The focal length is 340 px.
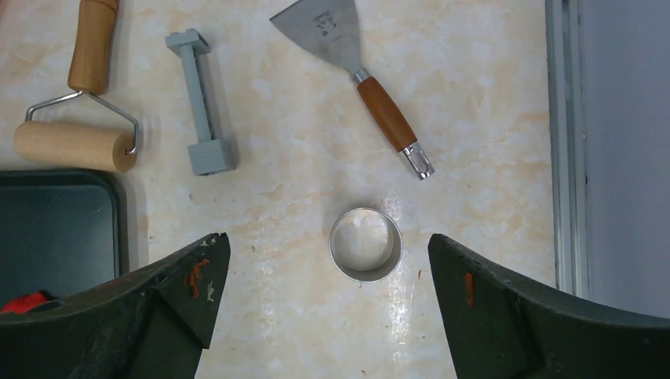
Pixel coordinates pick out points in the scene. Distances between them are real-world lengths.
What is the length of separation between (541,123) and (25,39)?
1.785ft

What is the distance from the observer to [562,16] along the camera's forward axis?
1.162 ft

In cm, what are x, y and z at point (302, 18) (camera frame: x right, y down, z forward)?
(-3.4, -17.8, 34.9)

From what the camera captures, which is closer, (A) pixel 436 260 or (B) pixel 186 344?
(B) pixel 186 344

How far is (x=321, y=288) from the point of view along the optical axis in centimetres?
35.5

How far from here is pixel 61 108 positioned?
35.2cm

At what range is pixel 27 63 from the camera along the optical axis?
35.2 centimetres

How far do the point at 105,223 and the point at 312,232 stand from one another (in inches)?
8.54

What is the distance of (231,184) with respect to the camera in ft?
1.160

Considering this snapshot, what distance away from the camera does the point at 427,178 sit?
0.354 metres

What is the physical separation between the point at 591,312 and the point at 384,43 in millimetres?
336

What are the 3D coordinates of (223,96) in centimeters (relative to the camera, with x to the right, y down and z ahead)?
(-11.5, -9.9, 35.2)

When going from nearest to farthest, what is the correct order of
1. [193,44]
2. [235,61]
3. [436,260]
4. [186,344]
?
[186,344]
[436,260]
[193,44]
[235,61]

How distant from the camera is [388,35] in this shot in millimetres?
352

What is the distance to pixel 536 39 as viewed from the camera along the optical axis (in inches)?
13.90

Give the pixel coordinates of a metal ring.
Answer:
(365,245)

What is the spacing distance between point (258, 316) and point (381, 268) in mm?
137

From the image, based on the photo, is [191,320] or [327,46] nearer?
[191,320]
